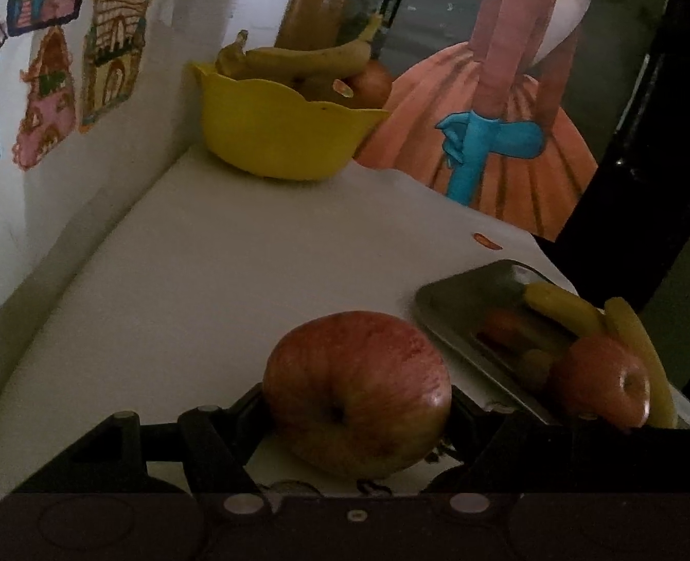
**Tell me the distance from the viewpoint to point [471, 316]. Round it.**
roughly 0.29 m

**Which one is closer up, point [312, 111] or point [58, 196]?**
point [58, 196]

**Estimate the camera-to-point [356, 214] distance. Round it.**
roughly 0.38 m

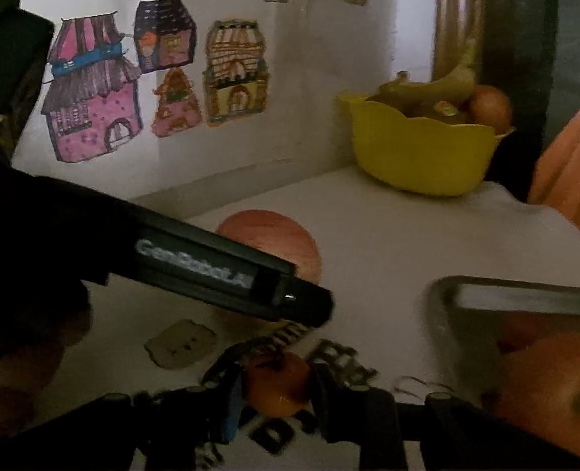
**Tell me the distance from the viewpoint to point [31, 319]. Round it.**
roughly 0.11 m

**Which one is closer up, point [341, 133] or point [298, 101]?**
point [298, 101]

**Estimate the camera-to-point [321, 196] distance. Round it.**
roughly 0.41 m

